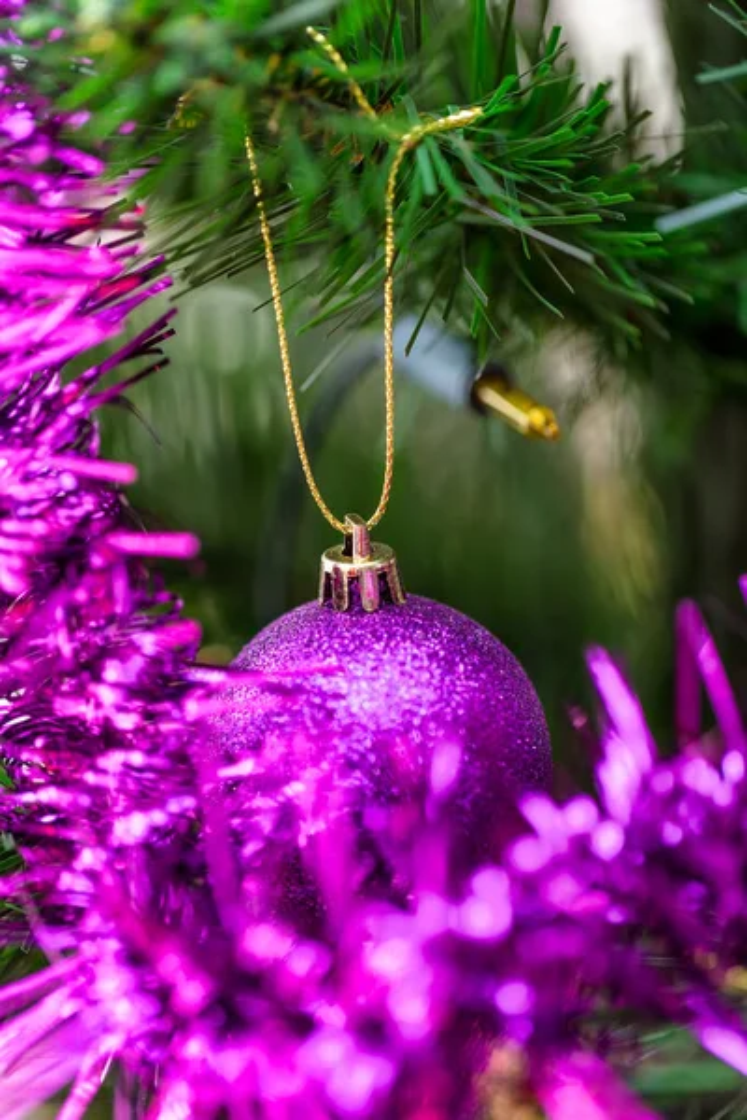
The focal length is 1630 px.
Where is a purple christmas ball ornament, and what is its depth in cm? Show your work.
Location: (400, 712)
Opposite edges: (236, 663), (549, 753)
Size in pixels = √((549 - 236)² + (753 - 663)²) = 326 px
Physical size ≈ 4.8 cm
Depth = focal length · physical size / size in pixels = 1630 · 4.8 / 326 = 24.0 cm
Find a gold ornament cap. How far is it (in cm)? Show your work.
Location: (359, 572)
Opposite edges: (346, 518), (372, 611)
Size in pixels = √((372 - 346)² + (611 - 518)²) = 97 px
Physical size ≈ 1.5 cm
Depth = focal length · physical size / size in pixels = 1630 · 1.5 / 97 = 25.2 cm
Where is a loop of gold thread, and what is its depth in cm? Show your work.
Location: (391, 252)
Opposite edges: (331, 525), (342, 58)
Size in pixels = √((342 - 331)² + (525 - 58)²) = 467 px
Physical size ≈ 6.3 cm
Depth = focal length · physical size / size in pixels = 1630 · 6.3 / 467 = 22.0 cm
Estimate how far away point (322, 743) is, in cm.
23.5
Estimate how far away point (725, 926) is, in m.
0.205
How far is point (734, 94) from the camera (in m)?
0.285
